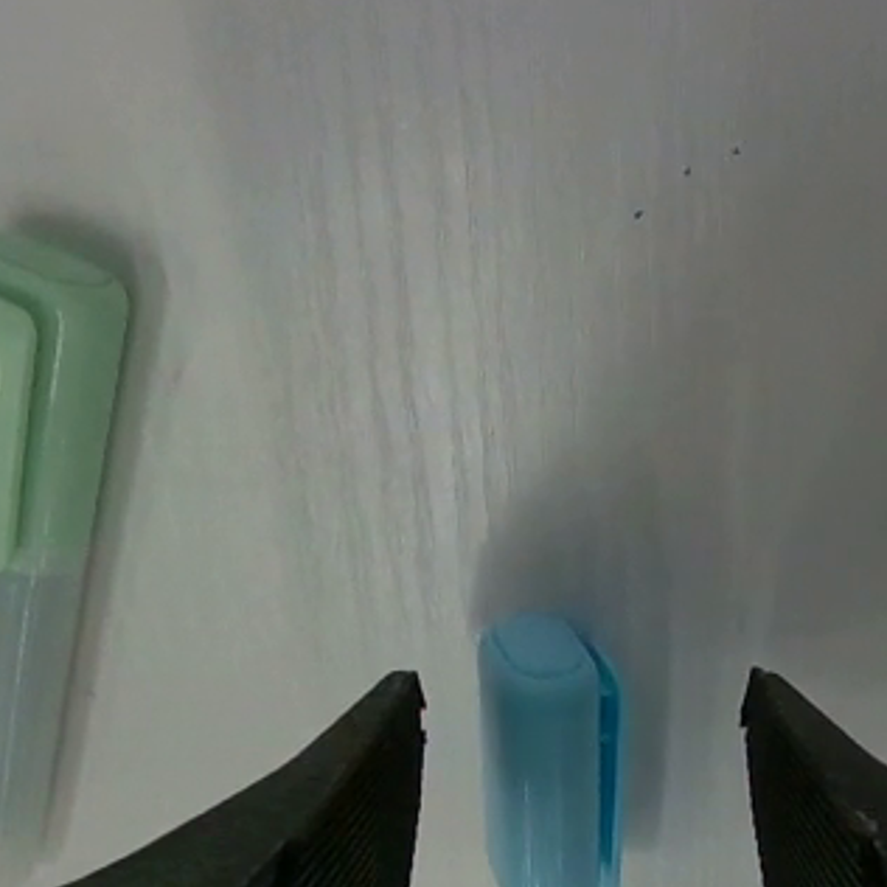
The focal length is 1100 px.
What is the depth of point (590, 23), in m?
0.128
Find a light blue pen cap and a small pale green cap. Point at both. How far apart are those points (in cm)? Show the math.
Light blue pen cap: at (554, 728), depth ≈ 14.5 cm
Small pale green cap: at (29, 321), depth ≈ 13.9 cm
Difference across the image ≈ 8.5 cm
Depth difference = 14.5 - 13.9 = 0.6 cm
Total distance = √(difference across the image² + depth difference²) = √(8.5² + 0.6²) = 8.5 cm
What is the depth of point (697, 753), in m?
0.166
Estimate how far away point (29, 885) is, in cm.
20.2
